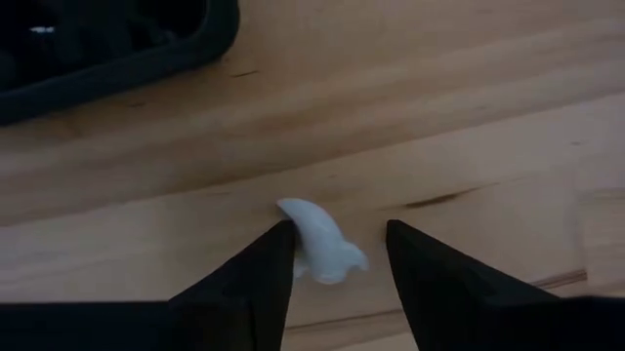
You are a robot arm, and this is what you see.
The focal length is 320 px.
jaw alignment to the small white trinket ... Left by 4mm and down by 4mm.
the small black rectangular plastic tray at <196, 45> vertical displacement from fingertip boresight, wrist camera ... Up by 60mm.
lateral move to align with the dark tray at <65, 66> ... Left by 80mm.
the small black rectangular plastic tray at <196, 45> horizontal offset from tool tip ... Left by 43mm.
